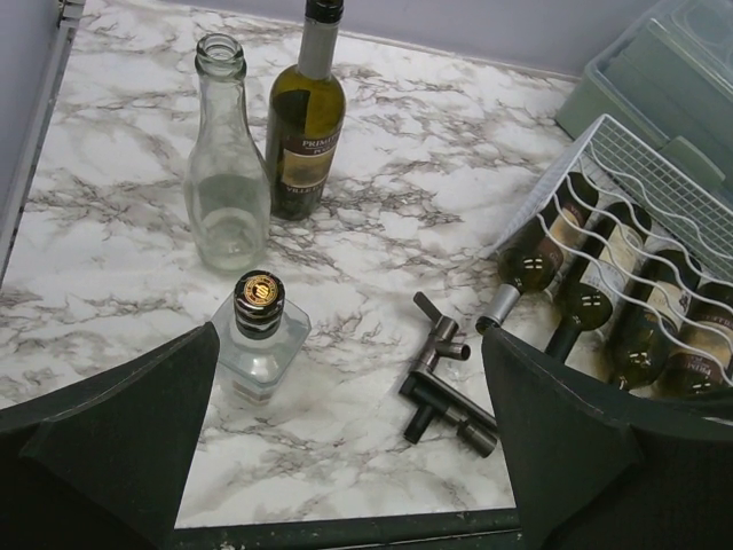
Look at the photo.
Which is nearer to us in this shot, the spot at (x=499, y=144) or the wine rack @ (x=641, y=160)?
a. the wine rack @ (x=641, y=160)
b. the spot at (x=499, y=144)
a
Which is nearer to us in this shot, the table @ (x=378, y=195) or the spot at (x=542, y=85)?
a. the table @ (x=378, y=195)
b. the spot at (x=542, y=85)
a
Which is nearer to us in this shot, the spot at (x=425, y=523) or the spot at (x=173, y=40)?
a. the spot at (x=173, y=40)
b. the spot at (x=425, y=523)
b
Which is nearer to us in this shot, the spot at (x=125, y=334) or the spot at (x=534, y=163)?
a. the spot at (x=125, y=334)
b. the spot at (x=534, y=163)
a
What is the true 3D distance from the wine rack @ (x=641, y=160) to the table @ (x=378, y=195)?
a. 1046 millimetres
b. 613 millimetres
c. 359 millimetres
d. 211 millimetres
c
